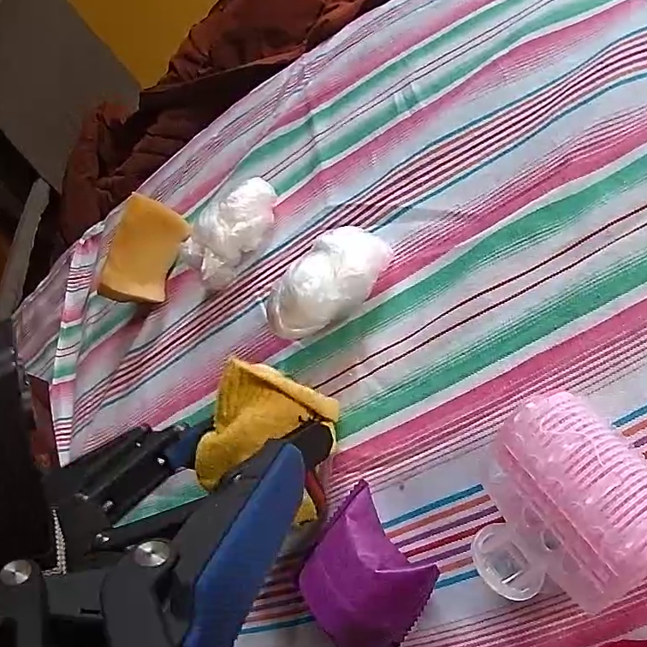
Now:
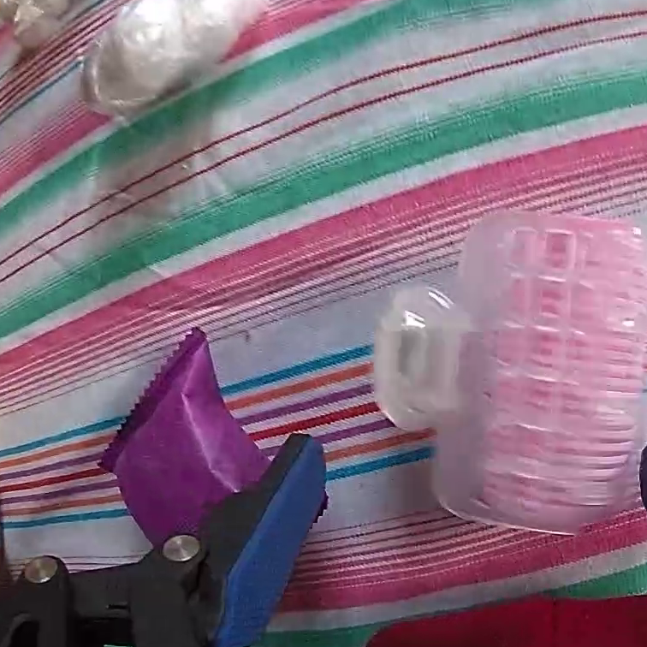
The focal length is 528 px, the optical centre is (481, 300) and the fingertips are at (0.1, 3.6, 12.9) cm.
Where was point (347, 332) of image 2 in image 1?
[471, 475]
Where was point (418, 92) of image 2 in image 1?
[503, 305]
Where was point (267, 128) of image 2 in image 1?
[405, 343]
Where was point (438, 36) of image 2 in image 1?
[511, 262]
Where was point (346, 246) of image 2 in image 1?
[466, 416]
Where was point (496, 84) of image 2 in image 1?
[554, 288]
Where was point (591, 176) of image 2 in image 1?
[627, 338]
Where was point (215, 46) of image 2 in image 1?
[360, 290]
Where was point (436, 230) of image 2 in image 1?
[526, 397]
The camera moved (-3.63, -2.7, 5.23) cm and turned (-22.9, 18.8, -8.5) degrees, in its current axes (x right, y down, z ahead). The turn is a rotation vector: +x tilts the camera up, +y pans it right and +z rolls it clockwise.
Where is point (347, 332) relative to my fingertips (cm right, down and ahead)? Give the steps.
Same point in image 1: (471, 475)
Lens distortion: too large to triangulate
Estimated depth ~ 14.0 cm
Right of the camera = (x - centre x) * depth / focal length = (347 - 481) * 14.0 / 528 = -3.6 cm
Down from the camera = (y - centre y) * depth / focal length = (332 - 300) * 14.0 / 528 = 0.8 cm
Offset = (right, down, depth) - fingertips = (-3.6, 0.8, 14.0) - (0.1, 3.6, 12.9) = (-3.7, -2.8, 1.1) cm
Between the fingers? no
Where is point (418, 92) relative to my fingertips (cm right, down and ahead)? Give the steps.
Same point in image 1: (503, 305)
Lens distortion: large, but it mostly cancels out here
With the camera's turn undone = (503, 305) rotated by (22.9, -18.8, 8.5) degrees = (334, 66)
Disparity in x = 334 - 418 = -84 px
Pixels from centre = 334 - 481 = -147 px
Depth = (focal length * move right - pixels from centre * move ahead) / disparity = (528 * (-3.63) - (-147) * 5.23) / (-84) = (-1916.64 - (-768.81)) / (-84) = -1147.83 / (-84) = 13.7 cm
Right of the camera ~ -1.7 cm
Down from the camera ~ -5.7 cm
Offset = (right, down, depth) - fingertips = (-1.7, -5.7, 13.7) - (0.1, 3.6, 12.9) = (-1.8, -9.3, 0.8) cm
Between the fingers? no
